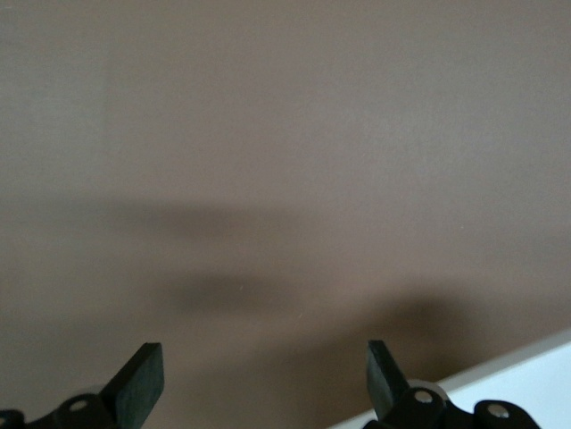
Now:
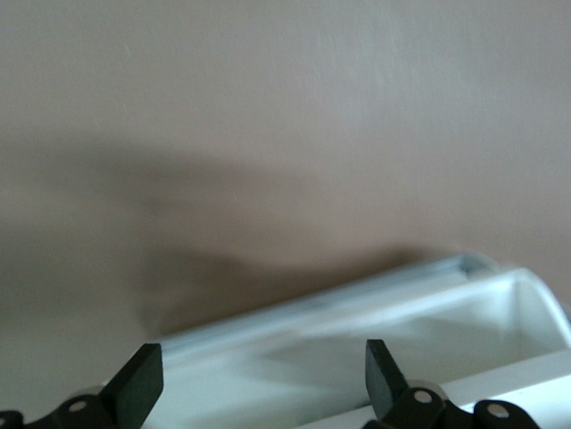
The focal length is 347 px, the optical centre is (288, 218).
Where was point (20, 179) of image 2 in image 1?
[229, 406]
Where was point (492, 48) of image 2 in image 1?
[553, 279]
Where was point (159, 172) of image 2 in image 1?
[323, 391]
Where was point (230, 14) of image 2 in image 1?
[367, 287]
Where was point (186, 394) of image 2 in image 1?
out of view
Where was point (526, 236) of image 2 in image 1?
out of view
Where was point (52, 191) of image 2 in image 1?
[249, 411]
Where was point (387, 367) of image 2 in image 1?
on the gripper
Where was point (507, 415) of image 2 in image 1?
on the gripper
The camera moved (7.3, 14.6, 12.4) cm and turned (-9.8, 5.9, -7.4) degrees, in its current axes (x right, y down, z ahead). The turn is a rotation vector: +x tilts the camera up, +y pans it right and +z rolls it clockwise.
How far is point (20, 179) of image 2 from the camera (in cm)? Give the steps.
Match in image 1: (229, 406)
Lens distortion: small
With the camera's turn undone = (229, 406) rotated by (9.8, -5.9, 7.4) degrees = (178, 328)
Disparity in x = 178 − 20 = 158 px
Pixels from centre = 178 − 288 = -110 px
Depth = (focal length × move right − pixels from centre × move ahead) ÷ disparity = (347 × 7.3 − (-110) × 12.4) ÷ 158 = (2533.1 − (-1364)) ÷ 158 = 3897.1 ÷ 158 = 24.7 cm
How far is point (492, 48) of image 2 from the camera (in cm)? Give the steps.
Match in image 1: (553, 279)
Lens distortion: small
With the camera's turn undone = (553, 279) rotated by (9.8, -5.9, 7.4) degrees = (490, 245)
Disparity in y = 245 − 48 = 197 px
Pixels from centre = 245 − 218 = 27 px
Depth = (focal length × move down − pixels from centre × move ahead) ÷ disparity = (347 × 14.6 − 27 × 12.4) ÷ 197 = (5066.2 − 334.8) ÷ 197 = 4731.4 ÷ 197 = 24.0 cm
